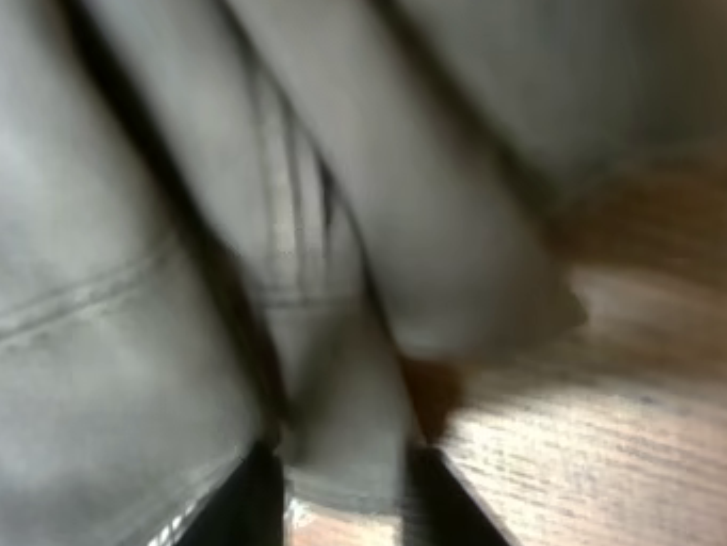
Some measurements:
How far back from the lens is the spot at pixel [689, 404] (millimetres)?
That's 94 millimetres.

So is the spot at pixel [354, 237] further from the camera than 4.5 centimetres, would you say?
Yep.

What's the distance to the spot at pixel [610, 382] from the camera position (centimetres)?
The camera is 9.6 centimetres from the spot at pixel [610, 382].

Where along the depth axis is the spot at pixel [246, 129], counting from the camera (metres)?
Approximately 0.087 metres.

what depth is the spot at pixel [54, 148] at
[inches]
That's 3.7 inches.

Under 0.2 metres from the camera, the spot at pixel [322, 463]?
Yep.

